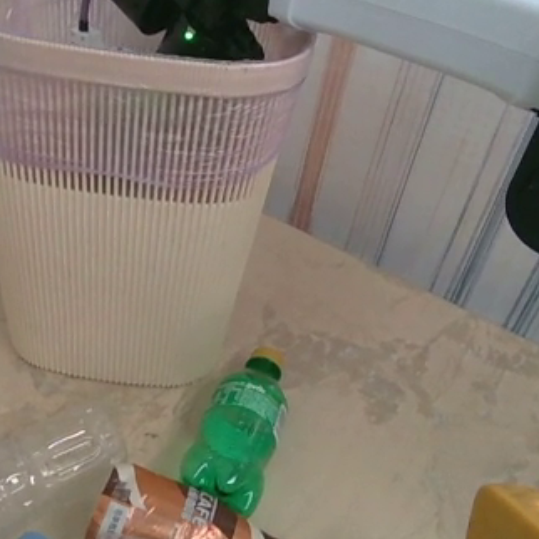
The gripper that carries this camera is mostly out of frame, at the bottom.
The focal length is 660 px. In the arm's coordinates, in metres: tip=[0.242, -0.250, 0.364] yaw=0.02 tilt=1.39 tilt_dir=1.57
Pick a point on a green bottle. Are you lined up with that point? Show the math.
Green bottle: pixel (225, 461)
Where the gripper would land if lowered straight down: below the picture
Error right in the picture ≈ 0.051 m
Error up in the picture ≈ 0.243 m
Picture right, in the arm's axes = (cos(yaw), sin(yaw)) = (cos(0.02), sin(0.02)) = (1.000, 0.020)
Picture up, in the arm's axes = (-sin(yaw), cos(yaw)) = (-0.020, 1.000)
Move = error right · picture right + error up · picture up = 0.051 · (1.000, 0.020) + 0.243 · (-0.020, 1.000) = (0.046, 0.244) m
Target = tip + move = (0.242, -0.250) + (0.046, 0.244) = (0.288, -0.006) m
Distance to move = √(0.046² + 0.244²) = 0.248 m
Lined up (within 0.02 m)? 0.248 ≥ 0.02, so no
